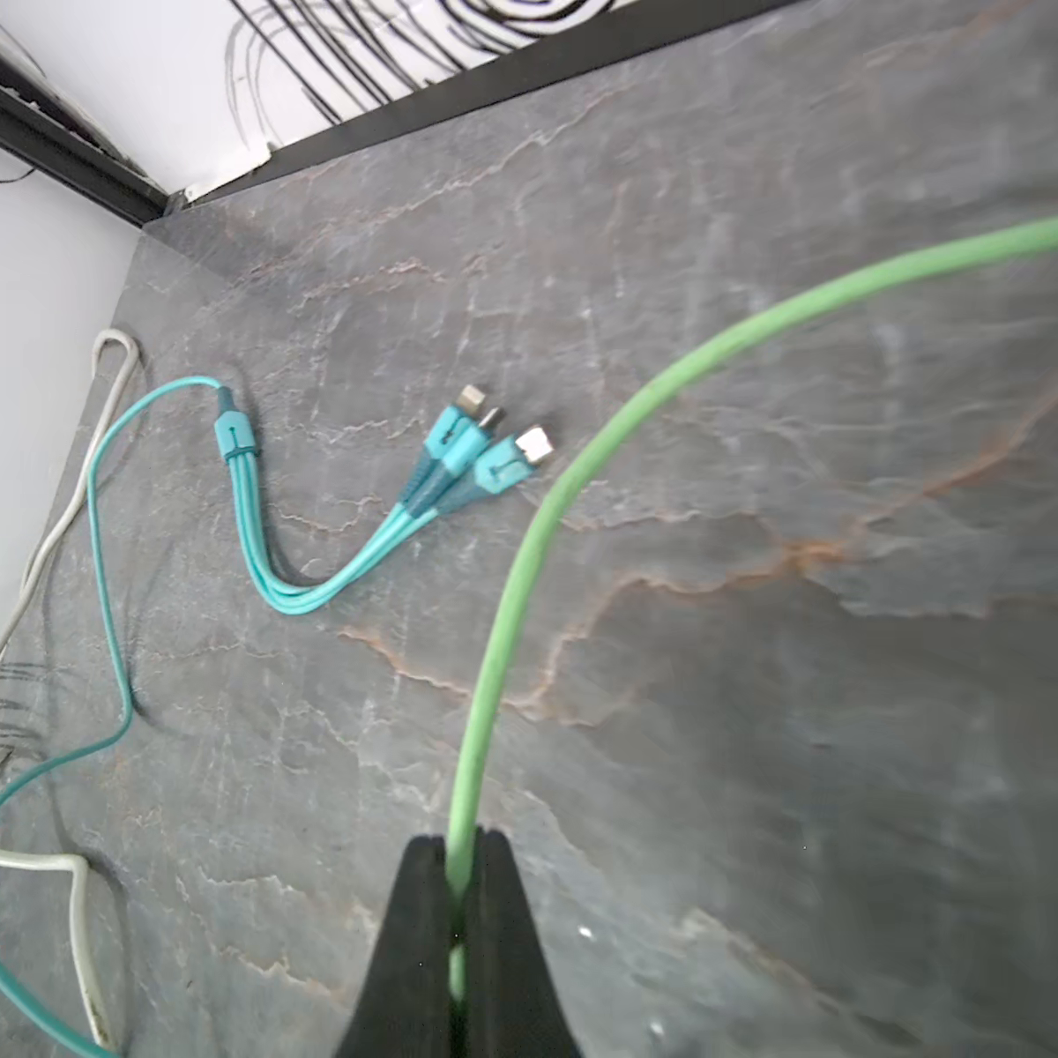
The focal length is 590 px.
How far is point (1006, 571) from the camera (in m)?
0.091
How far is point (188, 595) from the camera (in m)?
0.275
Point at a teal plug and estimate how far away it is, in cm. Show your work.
Location: (510, 460)
Edge pixels: (434, 505), (548, 440)
Size in the image = sqrt((548 - 434)^2 + (505 - 440)^2) = 131 px
True size: about 3.7 cm
Depth = focal length * true size / size in the image = 590 * 3.7 / 131 = 16.7 cm
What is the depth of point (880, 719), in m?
0.098
